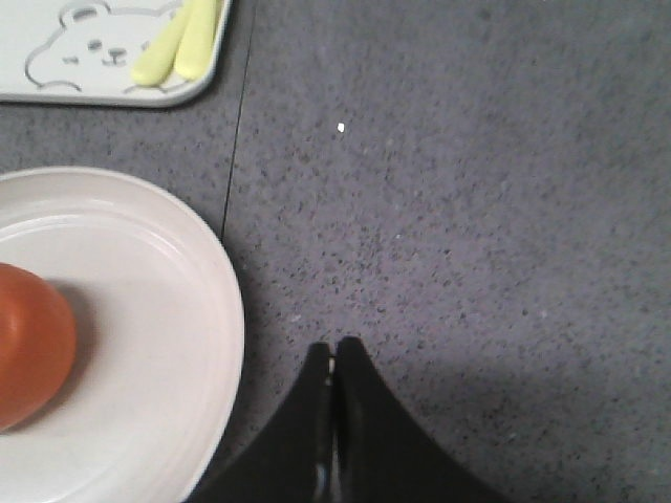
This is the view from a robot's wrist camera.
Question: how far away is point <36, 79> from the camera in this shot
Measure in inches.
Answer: Approximately 13.2 inches

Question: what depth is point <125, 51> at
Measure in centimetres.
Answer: Approximately 34.9 centimetres

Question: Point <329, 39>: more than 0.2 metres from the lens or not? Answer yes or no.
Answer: Yes

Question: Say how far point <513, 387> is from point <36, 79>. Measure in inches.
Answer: Approximately 13.3 inches

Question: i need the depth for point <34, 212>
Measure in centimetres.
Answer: Approximately 27.5 centimetres

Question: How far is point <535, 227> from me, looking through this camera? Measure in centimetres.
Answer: Approximately 28.3 centimetres

